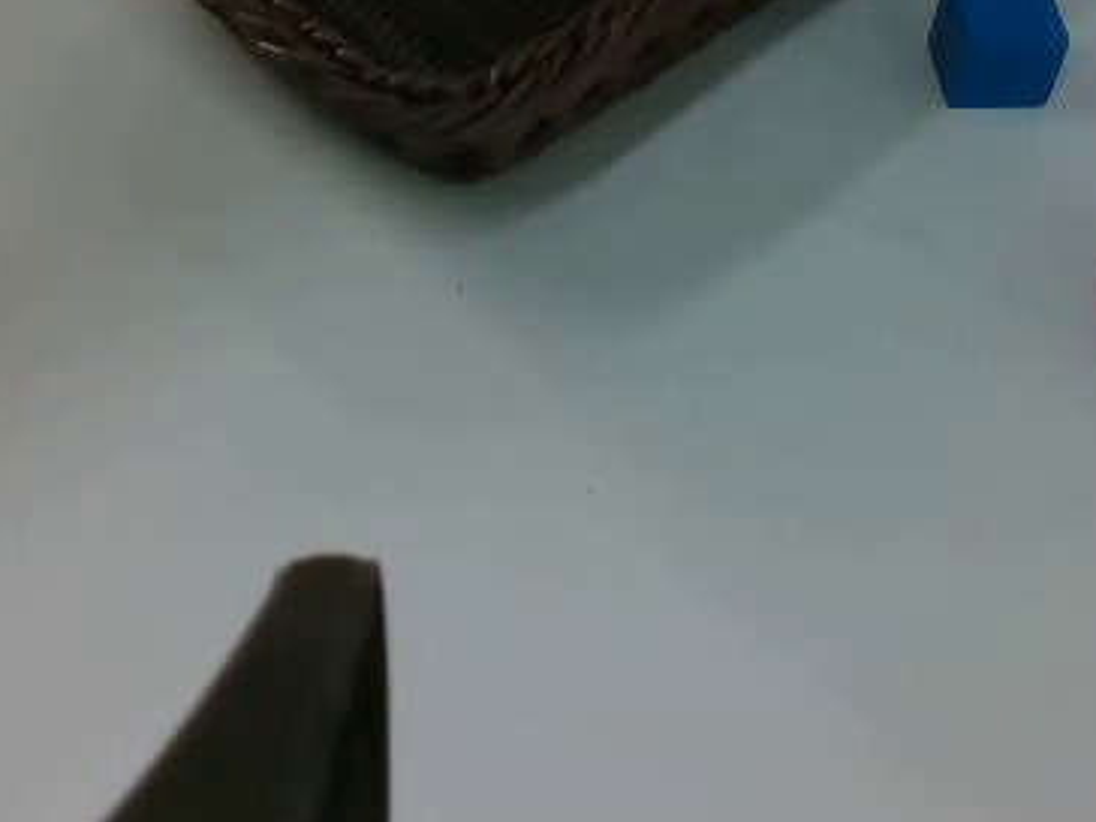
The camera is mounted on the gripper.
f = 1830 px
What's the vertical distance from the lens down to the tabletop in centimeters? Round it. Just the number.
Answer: 39
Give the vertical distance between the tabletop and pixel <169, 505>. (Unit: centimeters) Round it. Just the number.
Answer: 0
